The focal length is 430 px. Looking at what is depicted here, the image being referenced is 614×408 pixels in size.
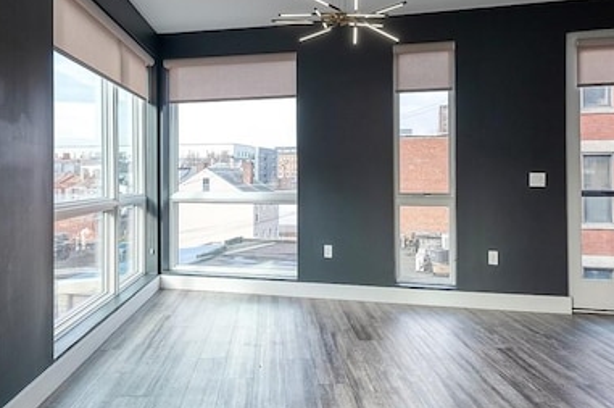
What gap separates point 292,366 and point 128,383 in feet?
3.28

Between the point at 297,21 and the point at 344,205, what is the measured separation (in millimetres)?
2037

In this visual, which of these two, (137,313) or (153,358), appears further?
(137,313)

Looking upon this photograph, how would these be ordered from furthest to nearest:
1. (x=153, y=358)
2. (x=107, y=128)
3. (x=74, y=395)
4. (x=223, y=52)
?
1. (x=223, y=52)
2. (x=107, y=128)
3. (x=153, y=358)
4. (x=74, y=395)

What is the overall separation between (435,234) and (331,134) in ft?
4.72

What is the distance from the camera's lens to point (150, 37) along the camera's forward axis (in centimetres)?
428

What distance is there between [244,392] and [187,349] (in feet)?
2.56

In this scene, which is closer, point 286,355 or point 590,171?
point 286,355

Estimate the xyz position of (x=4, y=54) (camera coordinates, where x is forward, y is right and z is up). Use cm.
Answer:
(202, -146, 73)

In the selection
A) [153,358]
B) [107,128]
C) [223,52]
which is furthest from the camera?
[223,52]

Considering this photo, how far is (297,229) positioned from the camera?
454 centimetres

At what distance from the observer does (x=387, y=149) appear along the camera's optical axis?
4.27 m

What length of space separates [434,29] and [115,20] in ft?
9.46

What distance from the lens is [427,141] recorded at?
14.0 ft

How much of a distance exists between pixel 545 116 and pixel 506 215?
3.21 feet

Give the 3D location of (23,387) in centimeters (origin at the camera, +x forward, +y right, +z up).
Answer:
(231, -145, -93)

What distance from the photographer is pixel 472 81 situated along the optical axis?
4.07 metres

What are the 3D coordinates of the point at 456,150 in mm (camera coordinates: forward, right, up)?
(4149, 1447, 528)

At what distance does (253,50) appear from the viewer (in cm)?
442

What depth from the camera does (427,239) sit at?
14.3 feet

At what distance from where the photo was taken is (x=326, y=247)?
445 centimetres

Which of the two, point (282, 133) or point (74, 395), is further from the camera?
point (282, 133)

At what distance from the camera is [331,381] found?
272 cm
